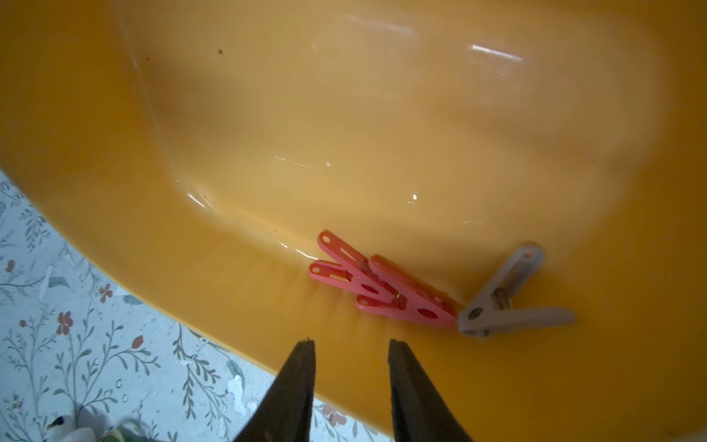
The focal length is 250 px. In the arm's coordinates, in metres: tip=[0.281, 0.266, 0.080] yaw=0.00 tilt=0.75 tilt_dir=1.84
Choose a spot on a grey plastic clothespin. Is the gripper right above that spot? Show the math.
Grey plastic clothespin: at (489, 315)
Going straight down, the gripper lands at: (372, 333)
Gap right in the image ≈ 0.059 m
Gap up in the image ≈ 0.013 m
Image right, in the arm's axes = (cos(yaw), sin(yaw)) = (cos(0.00), sin(0.00)) = (1.000, 0.000)
Image up, in the arm's axes = (-sin(yaw), cos(yaw)) = (0.000, 1.000)
Move = gap right * image right + gap up * image up = 0.059 * (1.000, 0.000) + 0.013 * (0.000, 1.000) = (0.059, 0.013) m
Goal = tip + move = (0.281, 0.266) + (0.059, 0.013) = (0.340, 0.279) m
Length of the move = sqrt(0.059^2 + 0.013^2) = 0.060 m
Lined up (within 0.02 m)? 0.060 >= 0.02, so no
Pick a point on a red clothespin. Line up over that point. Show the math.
Red clothespin: at (391, 293)
Going straight down, the gripper lands at: (372, 333)
Gap right in the image ≈ 0.012 m
Gap up in the image ≈ 0.021 m
Image right, in the arm's axes = (cos(yaw), sin(yaw)) = (cos(0.00), sin(0.00)) = (1.000, 0.000)
Image up, in the arm's axes = (-sin(yaw), cos(yaw)) = (0.000, 1.000)
Move = gap right * image right + gap up * image up = 0.012 * (1.000, 0.000) + 0.021 * (0.000, 1.000) = (0.012, 0.021) m
Goal = tip + move = (0.281, 0.266) + (0.012, 0.021) = (0.293, 0.287) m
Length of the move = sqrt(0.012^2 + 0.021^2) = 0.024 m
Lined up before the move (within 0.02 m)? 0.024 >= 0.02, so no
